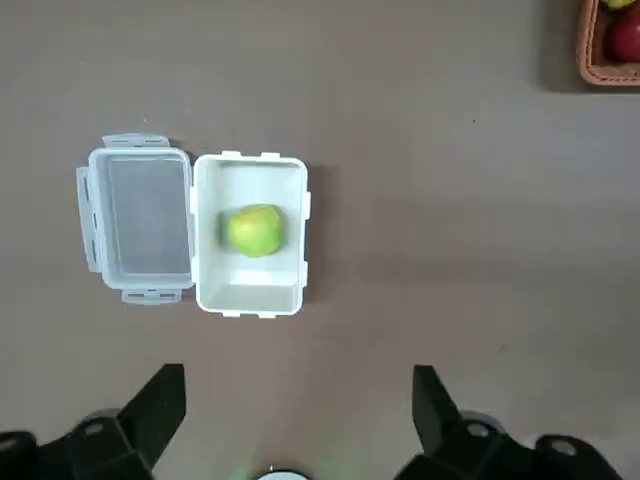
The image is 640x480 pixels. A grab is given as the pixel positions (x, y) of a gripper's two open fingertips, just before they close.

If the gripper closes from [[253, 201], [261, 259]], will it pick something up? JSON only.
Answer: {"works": true}

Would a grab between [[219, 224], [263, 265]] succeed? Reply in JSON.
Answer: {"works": false, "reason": "slips"}

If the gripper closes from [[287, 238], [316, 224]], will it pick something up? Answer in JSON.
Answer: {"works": true}

